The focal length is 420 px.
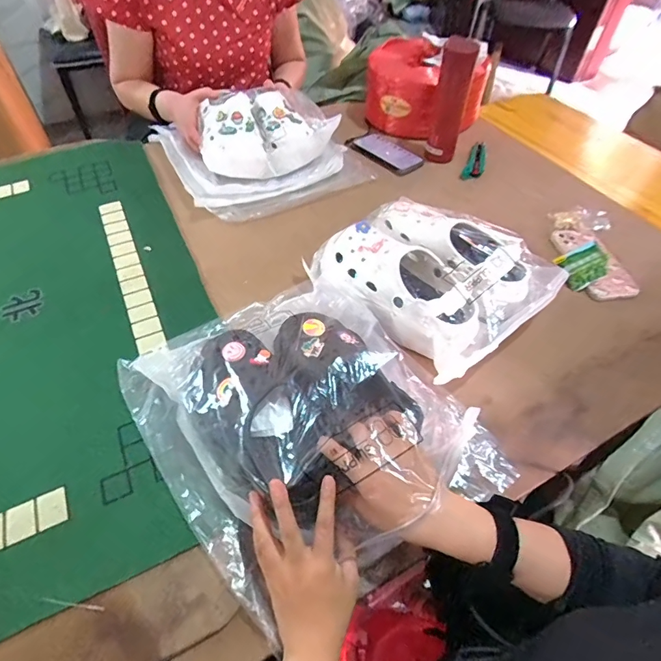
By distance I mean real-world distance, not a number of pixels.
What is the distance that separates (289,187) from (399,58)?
38.9 centimetres

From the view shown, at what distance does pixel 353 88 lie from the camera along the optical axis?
3.346 feet

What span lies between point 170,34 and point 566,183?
84.8cm

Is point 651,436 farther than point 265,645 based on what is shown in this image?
Yes

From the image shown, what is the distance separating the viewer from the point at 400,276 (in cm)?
55.3

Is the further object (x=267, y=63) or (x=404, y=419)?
(x=267, y=63)

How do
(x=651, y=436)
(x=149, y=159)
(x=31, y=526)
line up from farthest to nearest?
(x=149, y=159), (x=651, y=436), (x=31, y=526)

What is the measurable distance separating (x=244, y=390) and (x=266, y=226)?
375 mm

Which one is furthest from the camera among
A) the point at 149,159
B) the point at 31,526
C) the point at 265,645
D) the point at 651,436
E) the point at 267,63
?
the point at 267,63

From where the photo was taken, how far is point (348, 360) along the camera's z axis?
467 millimetres

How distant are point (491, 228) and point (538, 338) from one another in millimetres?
173

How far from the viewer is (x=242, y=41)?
888mm

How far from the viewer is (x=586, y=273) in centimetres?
66.2

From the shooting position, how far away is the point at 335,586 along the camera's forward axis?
385 mm

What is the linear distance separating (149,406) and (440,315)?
0.38 meters

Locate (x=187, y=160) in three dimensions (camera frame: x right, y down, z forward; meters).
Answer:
(-0.278, -0.330, 0.812)

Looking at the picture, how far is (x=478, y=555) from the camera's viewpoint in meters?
0.37

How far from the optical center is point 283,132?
80.0 centimetres

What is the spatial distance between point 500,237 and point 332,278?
0.820 ft

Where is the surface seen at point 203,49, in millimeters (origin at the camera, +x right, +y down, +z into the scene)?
(-263, -583, 870)

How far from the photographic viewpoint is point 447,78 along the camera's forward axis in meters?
0.77

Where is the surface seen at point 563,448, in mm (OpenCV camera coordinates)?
(290, 147, 522)

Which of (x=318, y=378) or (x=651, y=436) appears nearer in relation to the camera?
(x=318, y=378)
